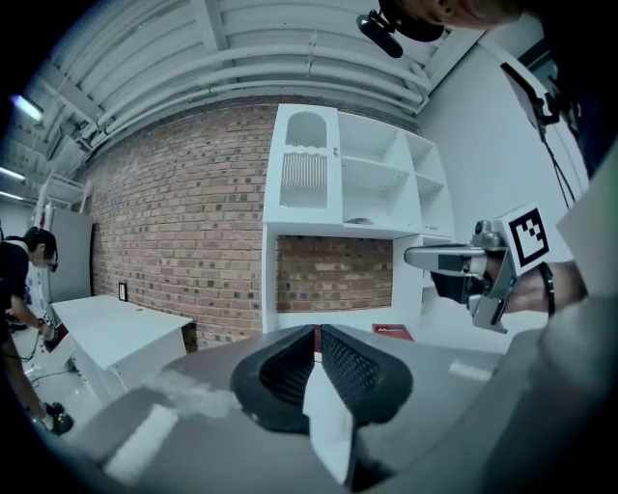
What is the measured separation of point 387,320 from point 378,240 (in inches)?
19.19

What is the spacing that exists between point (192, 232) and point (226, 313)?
54.5cm

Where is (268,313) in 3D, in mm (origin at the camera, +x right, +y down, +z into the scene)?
(-175, 261, 553)

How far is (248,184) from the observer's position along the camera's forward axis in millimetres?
816

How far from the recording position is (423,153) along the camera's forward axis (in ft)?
2.434

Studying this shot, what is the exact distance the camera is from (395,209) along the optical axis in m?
0.755

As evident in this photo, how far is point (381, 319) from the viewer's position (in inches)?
28.67

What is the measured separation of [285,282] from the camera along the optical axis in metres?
0.807

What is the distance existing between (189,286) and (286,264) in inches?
25.16

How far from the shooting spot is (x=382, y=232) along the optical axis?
631 mm

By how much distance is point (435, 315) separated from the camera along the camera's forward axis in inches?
26.34

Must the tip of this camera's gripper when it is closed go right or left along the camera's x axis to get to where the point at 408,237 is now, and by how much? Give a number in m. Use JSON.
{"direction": "right", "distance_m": 0.494}

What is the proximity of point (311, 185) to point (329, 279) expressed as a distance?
52.8 cm

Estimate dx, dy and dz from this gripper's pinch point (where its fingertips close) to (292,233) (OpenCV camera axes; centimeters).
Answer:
(-10.9, -13.2, 62.7)

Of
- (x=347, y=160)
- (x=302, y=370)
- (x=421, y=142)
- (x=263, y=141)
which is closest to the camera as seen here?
(x=302, y=370)

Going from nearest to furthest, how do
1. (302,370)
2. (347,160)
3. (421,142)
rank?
(302,370)
(347,160)
(421,142)

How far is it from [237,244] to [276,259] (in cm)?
25.1

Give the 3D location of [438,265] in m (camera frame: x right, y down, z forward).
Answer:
(0.155, 0.020, 0.144)

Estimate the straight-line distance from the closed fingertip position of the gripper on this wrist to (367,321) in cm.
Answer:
75.5

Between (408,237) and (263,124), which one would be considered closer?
(408,237)

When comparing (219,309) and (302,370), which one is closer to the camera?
(302,370)

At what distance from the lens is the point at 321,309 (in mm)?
819

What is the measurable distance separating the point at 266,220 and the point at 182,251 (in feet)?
2.337

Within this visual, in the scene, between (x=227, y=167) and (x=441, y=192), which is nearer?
(x=441, y=192)

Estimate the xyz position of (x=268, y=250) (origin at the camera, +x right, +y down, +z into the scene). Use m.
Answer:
(-0.172, 0.004, 0.567)

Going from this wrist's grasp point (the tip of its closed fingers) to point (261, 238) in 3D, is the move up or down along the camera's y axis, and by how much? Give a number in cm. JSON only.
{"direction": "up", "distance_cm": 11.4}

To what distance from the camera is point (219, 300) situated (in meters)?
0.759
